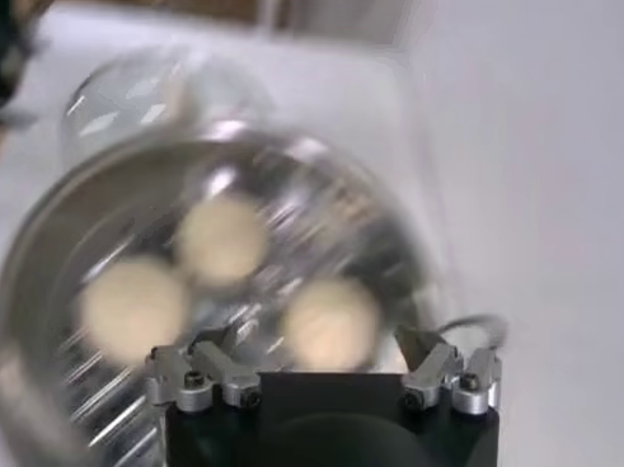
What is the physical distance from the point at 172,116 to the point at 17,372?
347 millimetres

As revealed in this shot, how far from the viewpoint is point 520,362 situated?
0.481 m

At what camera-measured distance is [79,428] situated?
0.277 meters

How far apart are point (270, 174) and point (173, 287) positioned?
0.132 meters

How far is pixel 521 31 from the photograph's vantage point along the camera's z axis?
483mm

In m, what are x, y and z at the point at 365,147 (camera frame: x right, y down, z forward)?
(0.083, -0.134, 0.655)

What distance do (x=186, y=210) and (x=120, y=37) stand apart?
0.432 m

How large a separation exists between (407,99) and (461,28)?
5.95 inches

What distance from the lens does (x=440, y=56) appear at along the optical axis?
651 millimetres

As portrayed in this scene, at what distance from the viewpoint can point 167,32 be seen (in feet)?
2.187

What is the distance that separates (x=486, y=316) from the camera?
20.57 inches

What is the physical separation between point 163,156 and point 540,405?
1.542 ft

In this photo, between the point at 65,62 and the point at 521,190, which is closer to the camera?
the point at 521,190

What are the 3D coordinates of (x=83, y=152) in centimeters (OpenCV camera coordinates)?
(-30.3, -10.7, 53.8)

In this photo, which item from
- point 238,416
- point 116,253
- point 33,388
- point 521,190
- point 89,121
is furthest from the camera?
point 89,121

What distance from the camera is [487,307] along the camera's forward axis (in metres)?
0.518

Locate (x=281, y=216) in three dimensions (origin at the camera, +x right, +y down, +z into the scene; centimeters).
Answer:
(-2.9, -1.6, 38.7)

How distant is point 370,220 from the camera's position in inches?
13.30

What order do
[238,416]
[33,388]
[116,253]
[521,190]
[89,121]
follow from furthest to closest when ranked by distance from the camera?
[89,121] → [521,190] → [116,253] → [33,388] → [238,416]

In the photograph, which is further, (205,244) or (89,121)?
(89,121)

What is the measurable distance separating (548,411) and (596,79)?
13.60 inches

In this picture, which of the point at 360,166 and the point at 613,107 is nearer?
the point at 613,107

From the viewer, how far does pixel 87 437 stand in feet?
0.904
